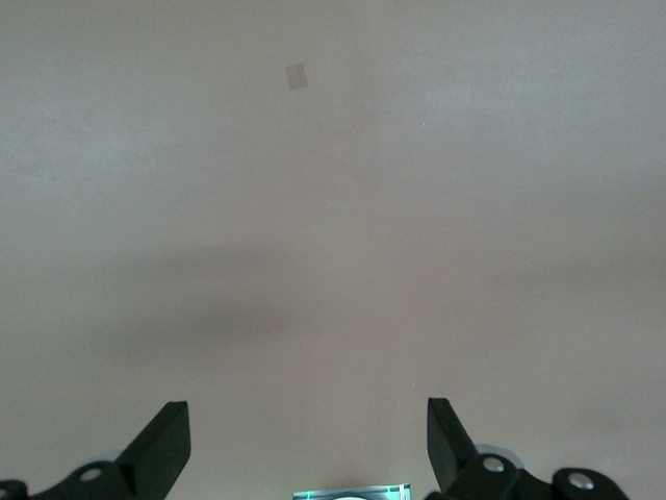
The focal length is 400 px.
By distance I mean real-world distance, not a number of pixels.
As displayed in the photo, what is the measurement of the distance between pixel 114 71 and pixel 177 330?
36.4 centimetres

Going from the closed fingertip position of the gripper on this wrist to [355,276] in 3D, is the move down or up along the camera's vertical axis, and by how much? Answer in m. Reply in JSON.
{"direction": "up", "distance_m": 0.031}

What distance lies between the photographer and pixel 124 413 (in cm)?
63.2

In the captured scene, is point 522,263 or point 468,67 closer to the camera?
point 468,67

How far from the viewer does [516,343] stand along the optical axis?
1.964 ft

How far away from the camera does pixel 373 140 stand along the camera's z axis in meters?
0.536

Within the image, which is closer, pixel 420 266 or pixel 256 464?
pixel 420 266

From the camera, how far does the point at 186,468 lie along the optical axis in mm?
654

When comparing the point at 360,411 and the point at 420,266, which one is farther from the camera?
the point at 360,411

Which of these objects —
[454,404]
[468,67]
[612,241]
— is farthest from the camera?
[454,404]

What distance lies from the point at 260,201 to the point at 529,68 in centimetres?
39.1

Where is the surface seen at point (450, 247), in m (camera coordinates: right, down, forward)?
(0.160, -0.010, 0.567)

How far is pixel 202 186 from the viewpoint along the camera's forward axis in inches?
21.74

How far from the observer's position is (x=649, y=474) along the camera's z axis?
2.124 ft

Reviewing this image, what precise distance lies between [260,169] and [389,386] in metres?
0.374

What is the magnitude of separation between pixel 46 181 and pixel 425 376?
2.002 ft

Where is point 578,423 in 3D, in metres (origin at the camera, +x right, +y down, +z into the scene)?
(0.380, 0.265, 0.628)

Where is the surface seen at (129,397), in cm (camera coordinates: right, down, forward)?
(-32.3, 22.3, 62.5)

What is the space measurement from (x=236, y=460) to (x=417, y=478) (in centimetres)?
29.7

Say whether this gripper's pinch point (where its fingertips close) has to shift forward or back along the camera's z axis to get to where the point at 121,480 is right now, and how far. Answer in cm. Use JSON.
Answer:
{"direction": "back", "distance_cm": 6.1}

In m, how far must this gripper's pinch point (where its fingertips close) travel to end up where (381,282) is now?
0.423

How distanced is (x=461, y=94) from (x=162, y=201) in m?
0.426

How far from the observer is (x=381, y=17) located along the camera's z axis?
1.648 ft

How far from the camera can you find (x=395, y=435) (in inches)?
25.07

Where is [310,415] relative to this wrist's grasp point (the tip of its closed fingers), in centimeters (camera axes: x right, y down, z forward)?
(-3.0, 18.9, 46.5)

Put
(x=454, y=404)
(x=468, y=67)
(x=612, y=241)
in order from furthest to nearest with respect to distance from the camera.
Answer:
1. (x=454, y=404)
2. (x=612, y=241)
3. (x=468, y=67)

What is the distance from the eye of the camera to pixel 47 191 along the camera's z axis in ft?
1.820
